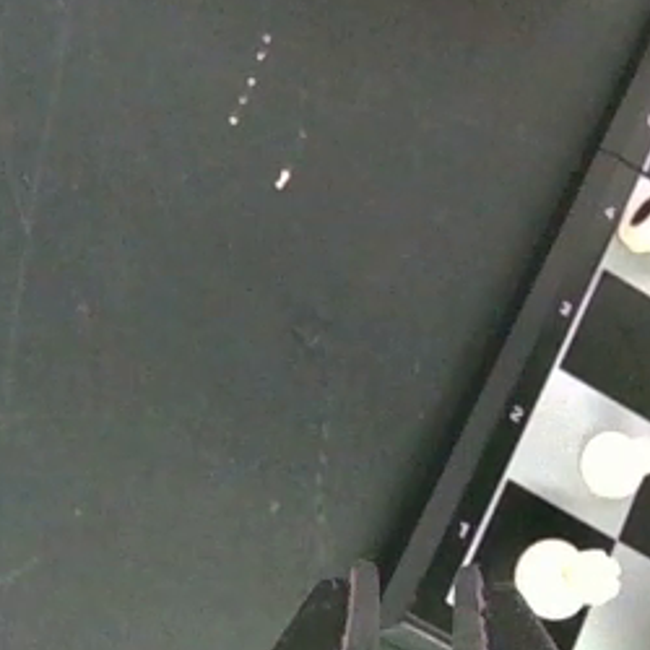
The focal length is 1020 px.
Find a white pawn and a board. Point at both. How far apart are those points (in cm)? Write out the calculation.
White pawn: at (614, 458), depth ≈ 24.9 cm
Board: at (614, 347), depth ≈ 26.4 cm
Offset across the image ≈ 2.6 cm
Depth offset = 26.4 − 24.9 = 1.5 cm
Distance = √(offset across the image² + depth offset²) = √(2.6² + 1.5²) = 3.0 cm
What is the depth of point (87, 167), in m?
0.255
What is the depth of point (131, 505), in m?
0.234
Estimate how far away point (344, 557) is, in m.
0.244
